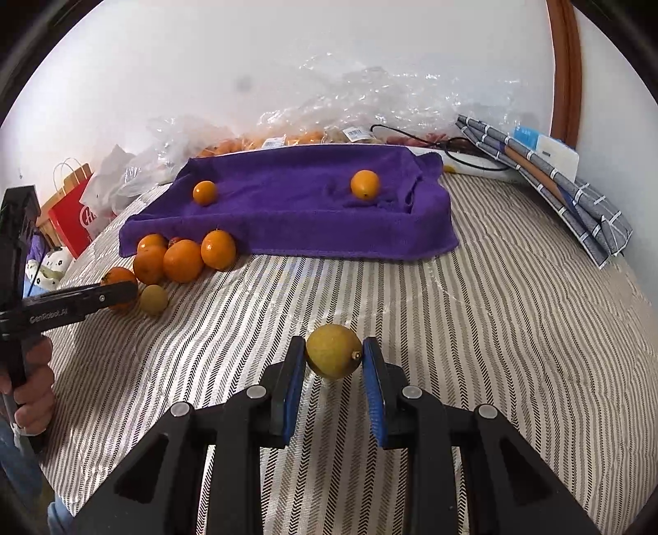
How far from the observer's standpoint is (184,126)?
1.128 feet

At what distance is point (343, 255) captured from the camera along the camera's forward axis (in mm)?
197

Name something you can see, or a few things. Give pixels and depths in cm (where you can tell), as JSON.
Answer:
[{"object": "bedcover", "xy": [493, 329], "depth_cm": 14.4}, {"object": "red paper bag", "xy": [71, 206]}, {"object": "yellow lemon", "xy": [332, 356], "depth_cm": 10.0}]

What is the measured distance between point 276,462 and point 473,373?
118 millimetres

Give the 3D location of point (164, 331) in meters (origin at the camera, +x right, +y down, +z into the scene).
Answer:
(-0.131, 0.040, 0.161)

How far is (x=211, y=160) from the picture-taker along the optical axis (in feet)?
1.20

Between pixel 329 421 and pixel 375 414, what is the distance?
52 millimetres

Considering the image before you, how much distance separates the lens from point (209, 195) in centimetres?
29.1

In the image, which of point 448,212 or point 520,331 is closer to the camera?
point 520,331

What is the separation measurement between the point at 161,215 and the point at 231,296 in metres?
0.20

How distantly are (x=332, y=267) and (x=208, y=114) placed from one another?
55.1 centimetres

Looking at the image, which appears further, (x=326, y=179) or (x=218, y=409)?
(x=326, y=179)

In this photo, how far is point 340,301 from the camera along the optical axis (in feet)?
0.57

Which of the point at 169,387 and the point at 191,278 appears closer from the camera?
the point at 169,387

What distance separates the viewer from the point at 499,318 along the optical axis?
5.85 inches

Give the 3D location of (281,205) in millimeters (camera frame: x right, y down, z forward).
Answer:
(-58, -82, 269)

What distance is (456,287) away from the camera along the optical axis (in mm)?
173

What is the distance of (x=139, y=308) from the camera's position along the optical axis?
0.18m
